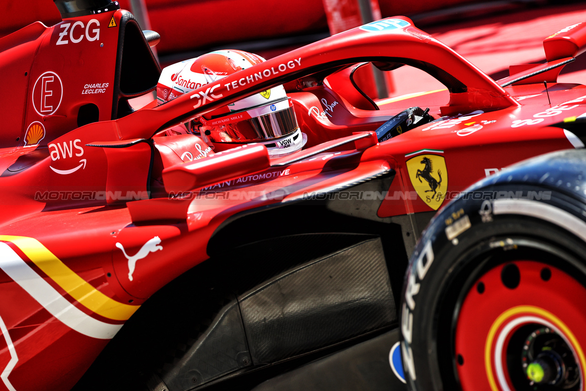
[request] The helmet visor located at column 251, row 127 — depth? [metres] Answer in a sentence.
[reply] In camera coordinates, the helmet visor located at column 251, row 127 has a depth of 1.525 m.
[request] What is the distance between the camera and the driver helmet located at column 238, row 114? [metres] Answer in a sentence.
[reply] The camera is separated from the driver helmet located at column 238, row 114 by 1.516 m.
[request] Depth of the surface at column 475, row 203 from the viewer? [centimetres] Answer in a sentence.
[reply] The z-distance from the camera to the surface at column 475, row 203 is 92.9 cm.
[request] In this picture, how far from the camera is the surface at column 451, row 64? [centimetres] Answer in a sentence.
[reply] Looking through the camera, the surface at column 451, row 64 is about 126.5 cm away.
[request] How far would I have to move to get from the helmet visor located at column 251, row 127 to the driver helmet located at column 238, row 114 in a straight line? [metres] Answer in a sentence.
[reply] Between the helmet visor located at column 251, row 127 and the driver helmet located at column 238, row 114, the distance is 0.035 m.
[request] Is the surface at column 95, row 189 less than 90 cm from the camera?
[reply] No
